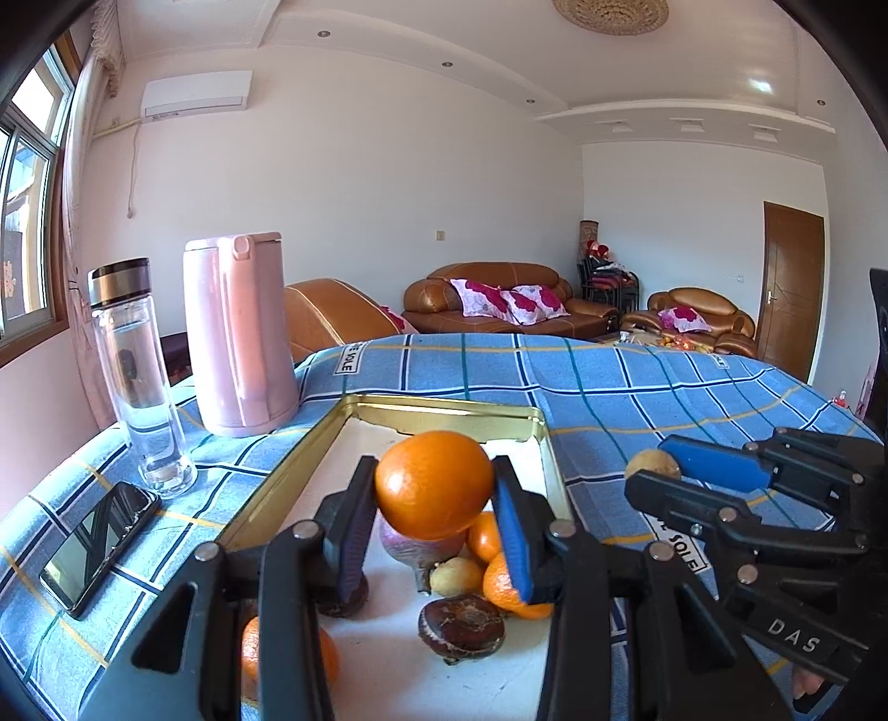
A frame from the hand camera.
Carrying the gold tin tray @ (257, 522) to the large orange @ (436, 476) means a horizontal move to the right in the frame.
Since the pink kettle won't move, the large orange @ (436, 476) must go to the left in the image to meet it.
The large orange @ (436, 476) is the target; the vertical direction the pink kettle needs to travel in the image is down.
the depth move for the large orange @ (436, 476) to reach the gold tin tray @ (257, 522), relative to the camera, is farther
Looking at the image, the pink kettle is positioned relative to the gold tin tray @ (257, 522) in this vertical direction: up.
Pushing the pink kettle to the gold tin tray @ (257, 522) moves it, in depth from the camera, closer
